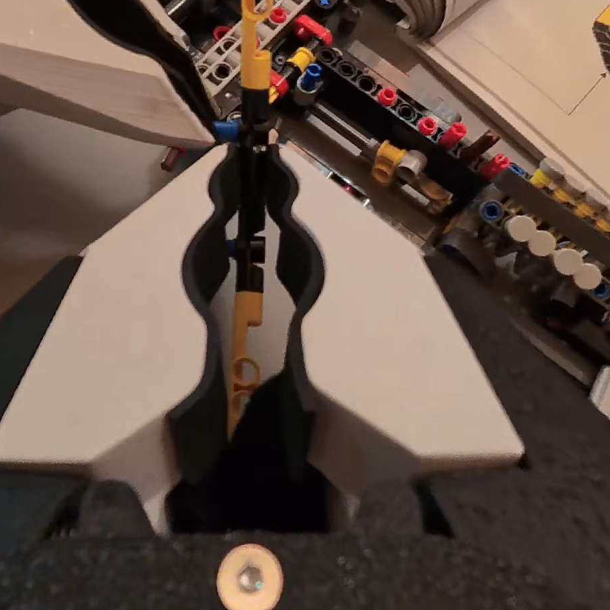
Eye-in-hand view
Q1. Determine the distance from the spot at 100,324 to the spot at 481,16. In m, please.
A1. Estimated: 0.227 meters.

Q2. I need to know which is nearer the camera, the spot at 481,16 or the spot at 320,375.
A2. The spot at 320,375 is closest.

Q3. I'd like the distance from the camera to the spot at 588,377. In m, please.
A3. Approximately 0.196 meters.

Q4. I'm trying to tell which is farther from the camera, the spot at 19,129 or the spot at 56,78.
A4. The spot at 19,129 is deeper.

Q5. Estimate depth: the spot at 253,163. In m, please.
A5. It's roughly 0.135 meters from the lens.

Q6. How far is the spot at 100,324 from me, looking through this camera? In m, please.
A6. The camera is 0.081 meters from the spot at 100,324.

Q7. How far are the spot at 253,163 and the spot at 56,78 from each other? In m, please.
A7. It's about 0.052 meters.

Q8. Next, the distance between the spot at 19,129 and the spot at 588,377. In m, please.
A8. I get 0.211 meters.

